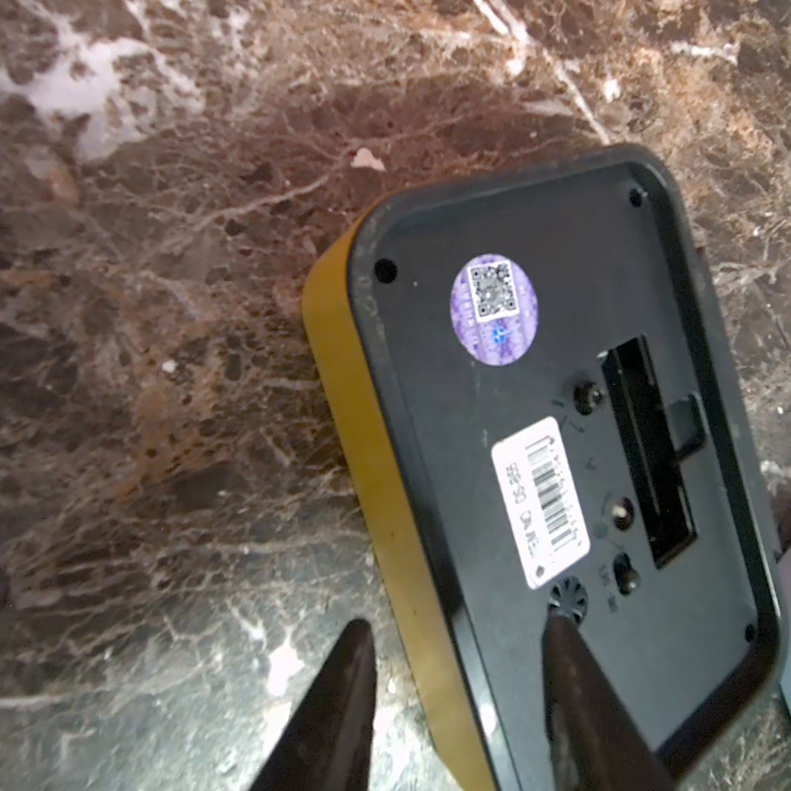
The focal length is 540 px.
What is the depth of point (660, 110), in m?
0.207
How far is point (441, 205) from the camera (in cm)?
11.0
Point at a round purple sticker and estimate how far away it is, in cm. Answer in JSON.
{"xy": [492, 289], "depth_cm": 12.1}
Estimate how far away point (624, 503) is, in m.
0.136
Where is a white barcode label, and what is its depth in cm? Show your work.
Location: (529, 459)
Edge pixels: (522, 430), (561, 572)
Apparent size = sqrt((561 - 522)^2 + (572 - 430)^2) = 147 px
Physical size: about 3.2 cm
Distance from the camera = focal length * physical size / apparent size = 540 * 3.2 / 147 = 11.8 cm
